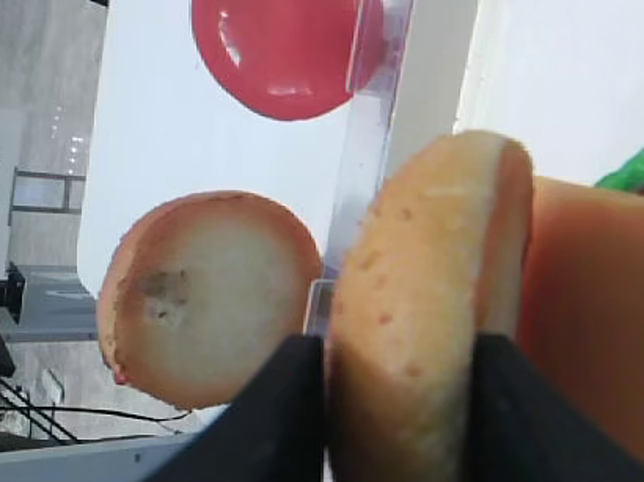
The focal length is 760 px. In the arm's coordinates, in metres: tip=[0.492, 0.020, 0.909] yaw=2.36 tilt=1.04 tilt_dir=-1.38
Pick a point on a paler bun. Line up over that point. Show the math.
Paler bun: pixel (212, 273)
Going straight down, the gripper lands at: (640, 373)
Gap right in the picture ≈ -0.195 m
Gap up in the picture ≈ 0.030 m
Picture right, in the arm's axes = (cos(yaw), sin(yaw)) = (cos(2.36), sin(2.36)) = (-0.710, 0.704)
Picture up, in the arm's axes = (-sin(yaw), cos(yaw)) = (-0.704, -0.710)
Move = gap right * picture right + gap up * picture up = -0.195 * (-0.710, 0.704) + 0.030 * (-0.704, -0.710) = (0.117, -0.159) m
Target = tip + move = (0.492, 0.020) + (0.117, -0.159) = (0.609, -0.139) m
Length of the move = sqrt(0.117^2 + (-0.159)^2) = 0.197 m
Lined up already (within 0.02 m)? 0.197 >= 0.02, so no
